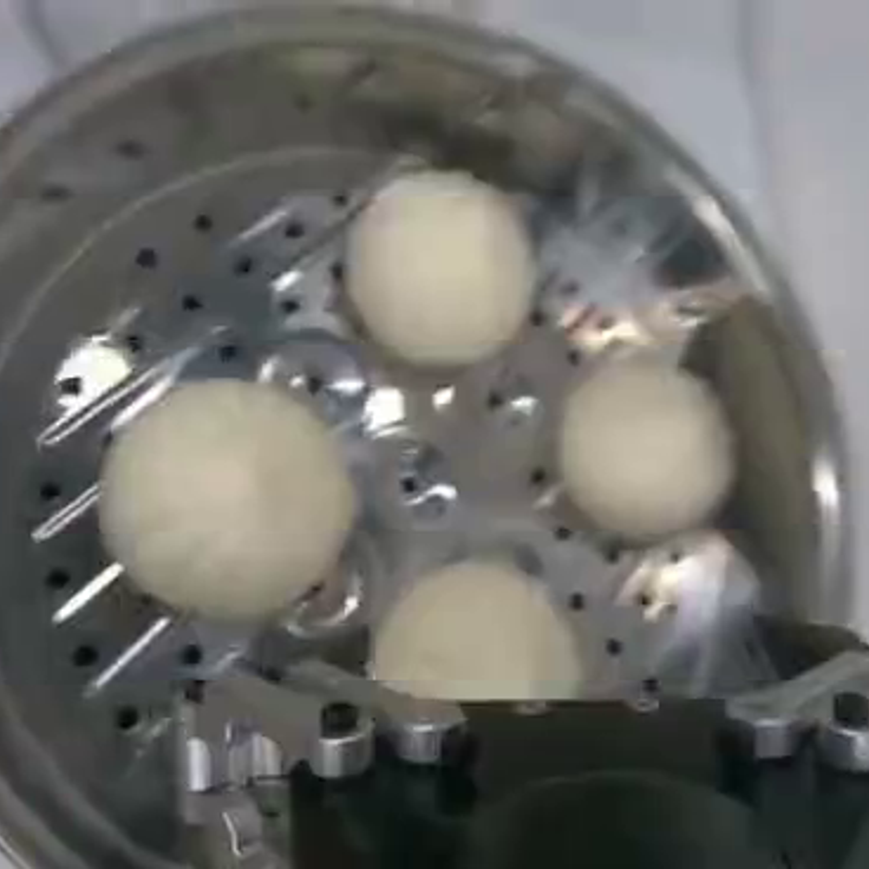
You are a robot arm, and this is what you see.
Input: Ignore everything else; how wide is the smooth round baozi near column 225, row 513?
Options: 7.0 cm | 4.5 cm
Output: 7.0 cm
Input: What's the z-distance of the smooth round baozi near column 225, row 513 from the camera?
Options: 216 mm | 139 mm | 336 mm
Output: 216 mm
